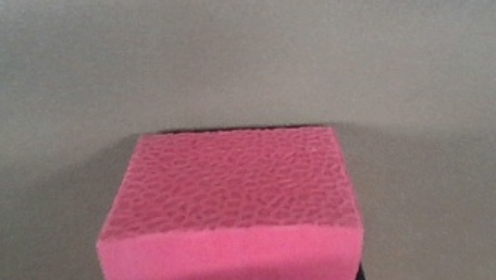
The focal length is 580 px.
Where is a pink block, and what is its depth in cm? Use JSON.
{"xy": [233, 232], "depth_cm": 12.1}
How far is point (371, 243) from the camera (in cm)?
19.7
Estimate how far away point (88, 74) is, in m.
0.184
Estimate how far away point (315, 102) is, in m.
0.187
